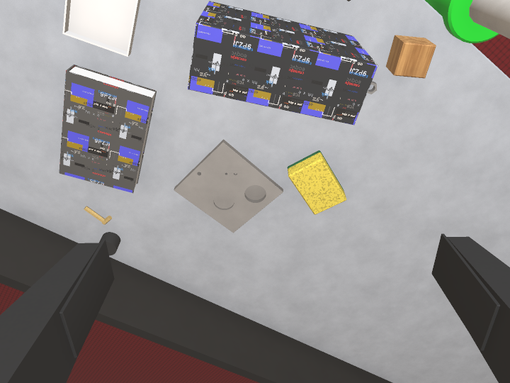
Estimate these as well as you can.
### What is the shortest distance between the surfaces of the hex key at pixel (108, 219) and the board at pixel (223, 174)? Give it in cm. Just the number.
13.9

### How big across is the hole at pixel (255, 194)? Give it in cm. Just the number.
3.7

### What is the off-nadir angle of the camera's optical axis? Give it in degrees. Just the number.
35

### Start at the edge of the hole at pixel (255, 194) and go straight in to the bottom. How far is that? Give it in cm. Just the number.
0.8

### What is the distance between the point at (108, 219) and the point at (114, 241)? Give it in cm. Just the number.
4.4

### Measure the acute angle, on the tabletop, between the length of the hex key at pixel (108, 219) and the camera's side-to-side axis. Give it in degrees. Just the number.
48

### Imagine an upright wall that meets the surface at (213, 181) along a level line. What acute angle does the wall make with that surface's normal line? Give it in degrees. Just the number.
0

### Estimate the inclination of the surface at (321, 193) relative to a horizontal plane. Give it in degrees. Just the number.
0

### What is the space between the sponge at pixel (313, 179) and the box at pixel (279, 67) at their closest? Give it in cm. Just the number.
10.7

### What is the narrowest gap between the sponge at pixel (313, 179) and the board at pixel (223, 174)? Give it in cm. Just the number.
2.7

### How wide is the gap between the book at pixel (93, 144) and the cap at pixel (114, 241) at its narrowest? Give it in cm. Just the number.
12.5

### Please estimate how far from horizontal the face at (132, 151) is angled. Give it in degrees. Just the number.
0

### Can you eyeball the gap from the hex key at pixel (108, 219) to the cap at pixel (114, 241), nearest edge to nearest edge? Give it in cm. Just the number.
2.2

